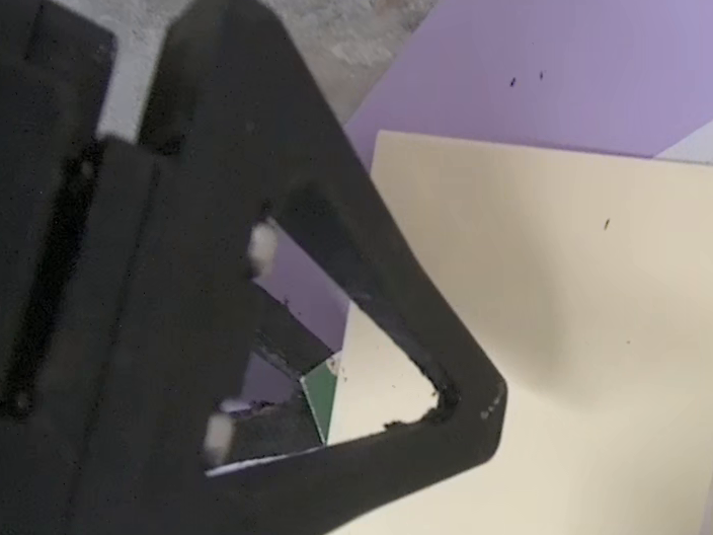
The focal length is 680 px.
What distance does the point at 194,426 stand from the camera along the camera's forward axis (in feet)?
0.26

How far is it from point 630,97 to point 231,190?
117mm

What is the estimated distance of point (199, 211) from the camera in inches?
3.06

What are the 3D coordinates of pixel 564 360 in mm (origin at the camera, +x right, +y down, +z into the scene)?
(47, 20, 146)

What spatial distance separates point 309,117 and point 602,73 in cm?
10.6

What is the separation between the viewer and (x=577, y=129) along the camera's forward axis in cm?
16.4

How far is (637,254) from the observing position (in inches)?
5.76

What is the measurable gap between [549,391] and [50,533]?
10.5 centimetres

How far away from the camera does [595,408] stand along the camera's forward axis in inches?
5.55

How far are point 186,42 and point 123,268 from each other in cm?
2.4

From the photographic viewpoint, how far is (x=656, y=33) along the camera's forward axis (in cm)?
16.4

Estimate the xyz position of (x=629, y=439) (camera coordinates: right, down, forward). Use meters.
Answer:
(0.059, 0.035, 0.137)

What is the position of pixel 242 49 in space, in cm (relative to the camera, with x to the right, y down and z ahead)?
(-1.1, -2.1, 8.1)

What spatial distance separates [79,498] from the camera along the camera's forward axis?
6.9cm

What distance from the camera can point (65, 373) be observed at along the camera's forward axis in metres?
0.07

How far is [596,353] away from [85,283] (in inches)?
4.23

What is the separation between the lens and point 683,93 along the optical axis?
157 mm
